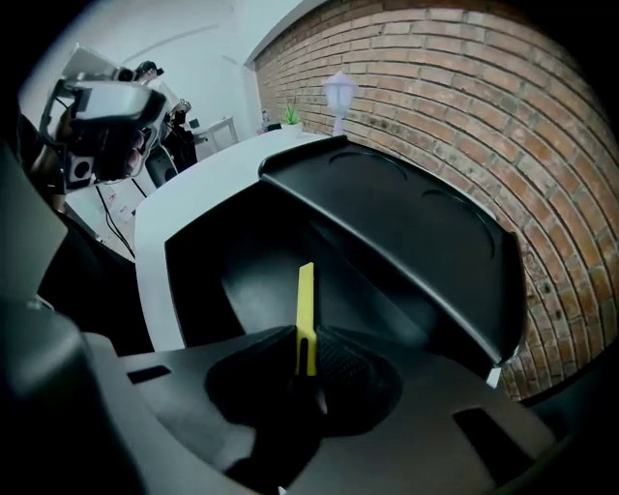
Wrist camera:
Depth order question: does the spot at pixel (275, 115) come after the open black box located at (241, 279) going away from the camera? yes
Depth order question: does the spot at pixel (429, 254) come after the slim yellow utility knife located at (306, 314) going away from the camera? no
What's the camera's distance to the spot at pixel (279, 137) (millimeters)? Approximately 417mm.
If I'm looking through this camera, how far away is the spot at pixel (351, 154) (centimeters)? 14.6cm from the camera.
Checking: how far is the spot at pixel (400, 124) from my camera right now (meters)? 0.379m, roughly.
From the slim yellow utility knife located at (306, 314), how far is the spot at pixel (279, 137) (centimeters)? Estimated: 53.4cm.
